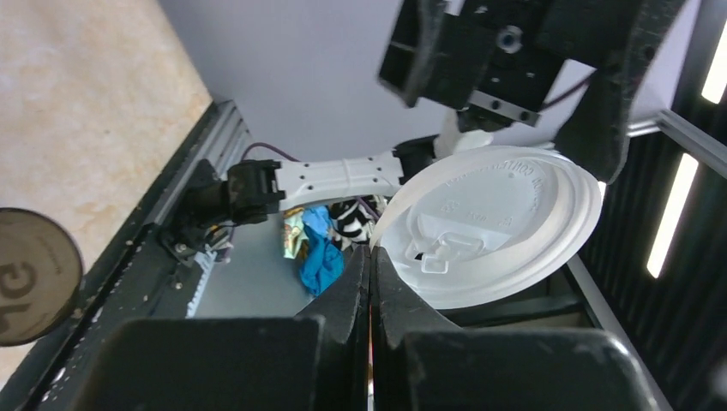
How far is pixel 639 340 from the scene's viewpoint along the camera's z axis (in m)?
3.51

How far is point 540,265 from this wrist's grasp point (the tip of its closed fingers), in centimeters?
8.0

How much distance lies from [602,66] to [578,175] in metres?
0.11

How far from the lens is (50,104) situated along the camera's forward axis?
385 millimetres

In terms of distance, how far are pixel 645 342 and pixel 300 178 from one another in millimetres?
4177

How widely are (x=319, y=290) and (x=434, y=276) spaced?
85.6 centimetres

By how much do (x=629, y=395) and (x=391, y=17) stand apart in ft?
2.54

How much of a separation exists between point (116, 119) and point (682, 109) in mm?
2967

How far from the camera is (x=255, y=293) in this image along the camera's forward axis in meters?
0.71

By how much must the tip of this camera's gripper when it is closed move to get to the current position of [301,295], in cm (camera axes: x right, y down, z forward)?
(-17.1, 20.7, 78.1)

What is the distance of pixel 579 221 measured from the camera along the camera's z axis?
14.8 cm

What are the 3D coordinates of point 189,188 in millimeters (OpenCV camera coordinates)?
(-279, -26, 570)

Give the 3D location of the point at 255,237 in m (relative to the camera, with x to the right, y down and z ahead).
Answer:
(-0.236, 0.066, 0.767)

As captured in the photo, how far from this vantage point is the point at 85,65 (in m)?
0.44

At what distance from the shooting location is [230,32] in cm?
71.3

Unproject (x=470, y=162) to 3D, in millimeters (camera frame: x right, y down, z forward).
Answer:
(33, -14, 121)

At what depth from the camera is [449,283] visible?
0.575 ft

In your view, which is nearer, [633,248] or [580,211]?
[580,211]

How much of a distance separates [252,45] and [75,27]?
1.100ft

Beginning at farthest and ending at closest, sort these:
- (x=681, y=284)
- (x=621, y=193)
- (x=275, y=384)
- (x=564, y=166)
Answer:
1. (x=621, y=193)
2. (x=681, y=284)
3. (x=564, y=166)
4. (x=275, y=384)

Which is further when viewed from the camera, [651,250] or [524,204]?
[651,250]

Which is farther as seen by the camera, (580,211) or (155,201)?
(155,201)

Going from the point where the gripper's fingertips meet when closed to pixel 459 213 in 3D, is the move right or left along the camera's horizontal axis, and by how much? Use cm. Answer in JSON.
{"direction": "right", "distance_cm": 3.5}

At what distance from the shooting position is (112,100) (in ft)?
1.54

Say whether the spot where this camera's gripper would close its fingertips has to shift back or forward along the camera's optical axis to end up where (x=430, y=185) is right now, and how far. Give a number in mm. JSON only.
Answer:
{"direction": "back", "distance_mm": 25}

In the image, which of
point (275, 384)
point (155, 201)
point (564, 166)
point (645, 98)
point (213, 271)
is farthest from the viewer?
point (645, 98)

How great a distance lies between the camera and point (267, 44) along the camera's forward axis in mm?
732
